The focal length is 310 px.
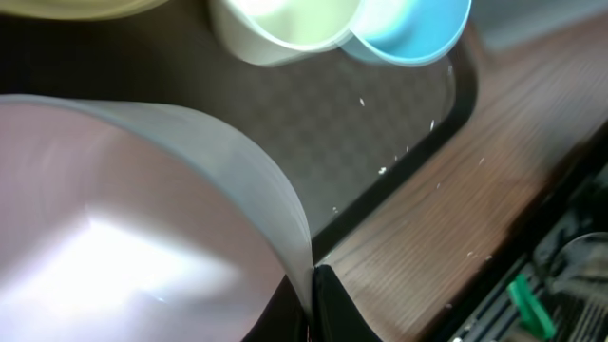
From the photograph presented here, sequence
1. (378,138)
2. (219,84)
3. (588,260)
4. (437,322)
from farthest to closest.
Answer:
(588,260) → (437,322) → (378,138) → (219,84)

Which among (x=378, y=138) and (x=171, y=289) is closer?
(x=171, y=289)

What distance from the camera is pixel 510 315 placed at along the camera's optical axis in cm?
30.8

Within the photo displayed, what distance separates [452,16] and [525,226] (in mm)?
242

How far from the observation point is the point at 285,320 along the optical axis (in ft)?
0.201

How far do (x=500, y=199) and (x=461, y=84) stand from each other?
12.8cm

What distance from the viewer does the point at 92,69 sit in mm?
179

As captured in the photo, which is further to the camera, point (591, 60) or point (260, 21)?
point (591, 60)

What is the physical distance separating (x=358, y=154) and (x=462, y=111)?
0.108 metres

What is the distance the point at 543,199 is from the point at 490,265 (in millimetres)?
102

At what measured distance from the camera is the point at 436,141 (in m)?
0.268

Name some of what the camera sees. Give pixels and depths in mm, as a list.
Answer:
- white bowl [123,237]: 138 mm
- serving tray [381,123]: 253 mm

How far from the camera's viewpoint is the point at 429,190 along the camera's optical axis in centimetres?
27.9

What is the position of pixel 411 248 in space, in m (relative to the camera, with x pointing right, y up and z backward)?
(0.094, -0.069, -0.277)

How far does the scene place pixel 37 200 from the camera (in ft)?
0.383

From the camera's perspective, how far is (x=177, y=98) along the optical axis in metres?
0.197

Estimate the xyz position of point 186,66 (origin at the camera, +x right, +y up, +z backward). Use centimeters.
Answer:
(-7.7, 6.7, -19.7)

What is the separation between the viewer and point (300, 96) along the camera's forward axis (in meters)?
0.227
